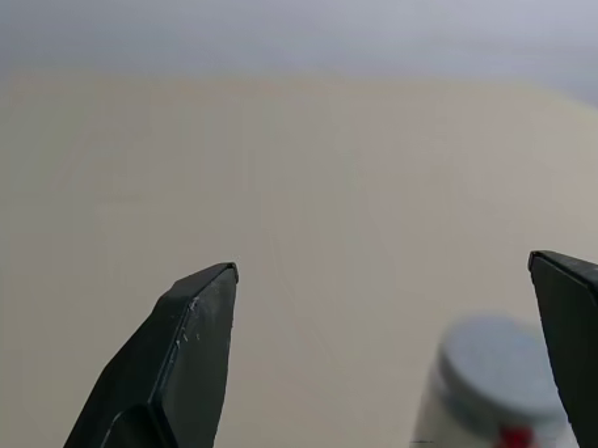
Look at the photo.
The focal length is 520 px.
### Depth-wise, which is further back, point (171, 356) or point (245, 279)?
Point (245, 279) is further away.

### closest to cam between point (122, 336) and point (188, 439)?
Point (188, 439) is in front.

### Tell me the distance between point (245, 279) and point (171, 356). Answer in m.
My estimate is 0.327 m.

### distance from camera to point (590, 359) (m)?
Around 0.090 m.

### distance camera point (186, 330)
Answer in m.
Approximately 0.096 m.

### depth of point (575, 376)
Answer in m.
Its depth is about 0.096 m.

